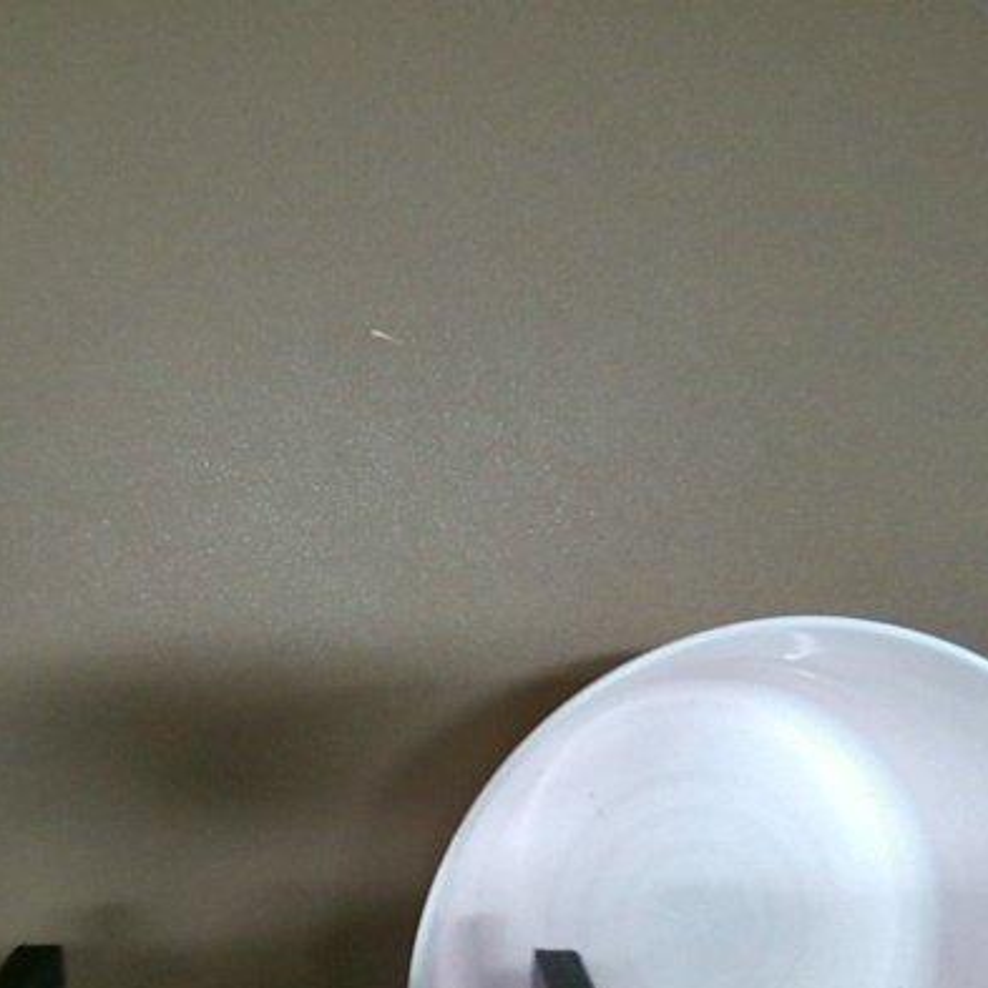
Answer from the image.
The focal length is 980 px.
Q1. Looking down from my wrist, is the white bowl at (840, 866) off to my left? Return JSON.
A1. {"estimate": false}

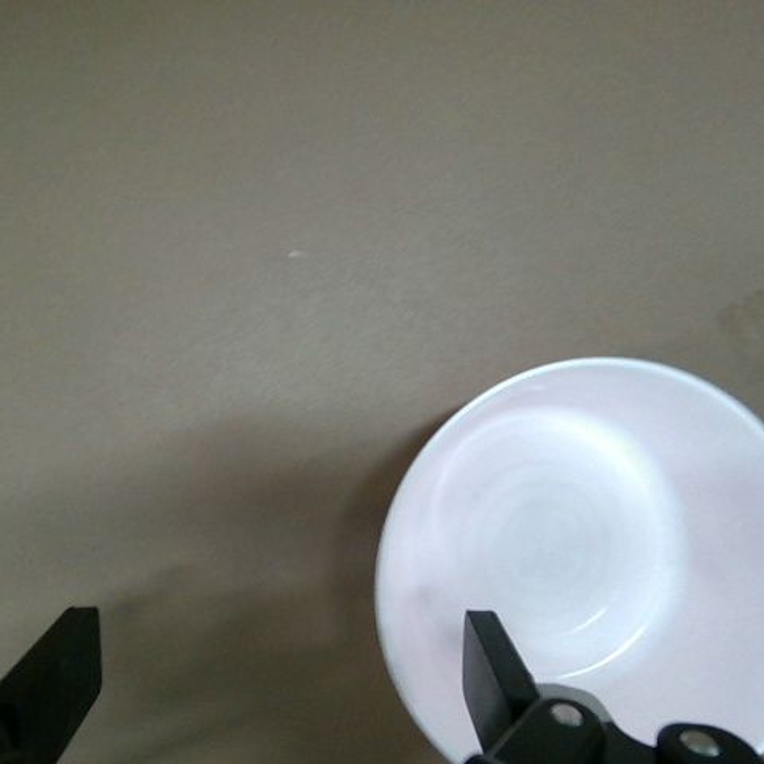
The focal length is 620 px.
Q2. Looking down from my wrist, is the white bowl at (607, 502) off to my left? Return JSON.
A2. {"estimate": false}

